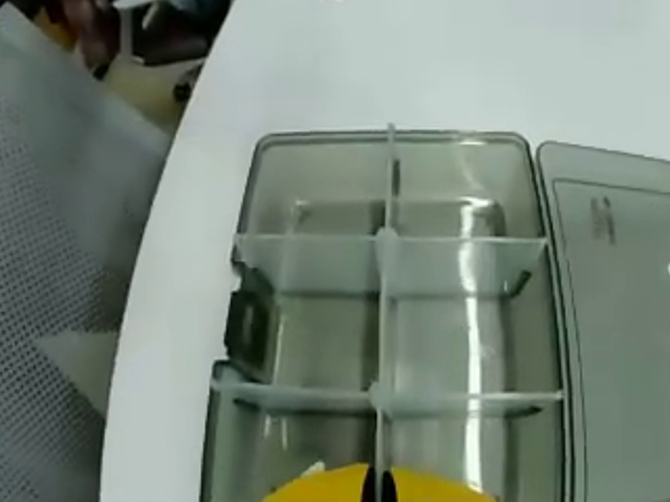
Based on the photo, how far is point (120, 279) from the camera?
9.31 inches

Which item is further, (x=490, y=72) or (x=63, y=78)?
(x=490, y=72)

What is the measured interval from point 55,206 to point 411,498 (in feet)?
0.724

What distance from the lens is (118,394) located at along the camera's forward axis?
192mm

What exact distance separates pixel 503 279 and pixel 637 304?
59mm

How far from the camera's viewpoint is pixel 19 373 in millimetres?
177

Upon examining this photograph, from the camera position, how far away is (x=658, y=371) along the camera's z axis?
0.137 metres

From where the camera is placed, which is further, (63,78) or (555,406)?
(63,78)

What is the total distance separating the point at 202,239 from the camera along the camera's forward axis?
0.738 ft

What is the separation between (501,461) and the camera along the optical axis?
0.153 m

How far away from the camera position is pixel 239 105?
26.9cm

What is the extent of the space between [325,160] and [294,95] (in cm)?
9.5

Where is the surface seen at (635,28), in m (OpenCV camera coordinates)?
(0.238, -0.188, 0.267)

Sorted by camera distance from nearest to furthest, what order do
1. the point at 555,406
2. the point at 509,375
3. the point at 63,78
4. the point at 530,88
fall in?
the point at 555,406 < the point at 509,375 < the point at 63,78 < the point at 530,88

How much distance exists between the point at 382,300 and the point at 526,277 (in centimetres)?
6.0

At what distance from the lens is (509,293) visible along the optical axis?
0.585ft

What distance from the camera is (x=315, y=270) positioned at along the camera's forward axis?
180 mm

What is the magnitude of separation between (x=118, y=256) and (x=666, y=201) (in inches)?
11.53

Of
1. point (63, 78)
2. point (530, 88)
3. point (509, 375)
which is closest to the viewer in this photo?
point (509, 375)

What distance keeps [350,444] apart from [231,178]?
0.503 feet

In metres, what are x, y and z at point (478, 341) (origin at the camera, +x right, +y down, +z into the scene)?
(0.060, 0.038, 0.177)

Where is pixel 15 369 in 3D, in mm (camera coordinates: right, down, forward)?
(-163, 56, 176)
